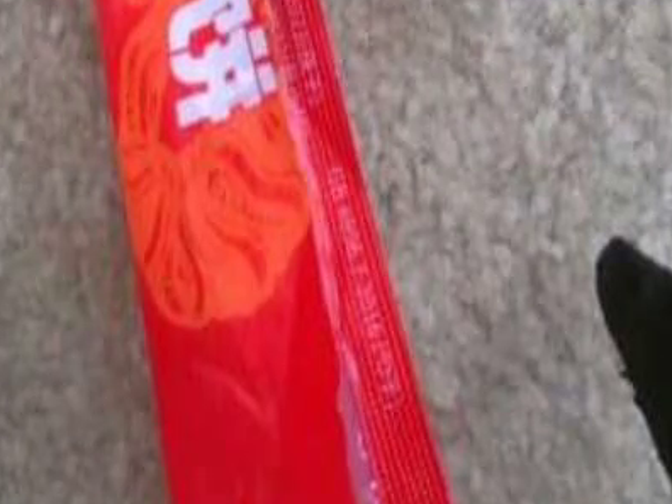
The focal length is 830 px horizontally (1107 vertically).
The range from the camera to the red wrapper at <258, 362> is 10.0 centimeters.
The spot at pixel <218, 146> has a depth from the camera of 9.9 centimeters.
With the spot at pixel <316, 462> set to zero depth, the spot at pixel <506, 197> sits at 4.0 centimeters.
The camera is separated from the spot at pixel <389, 100> by 13.5 centimeters.
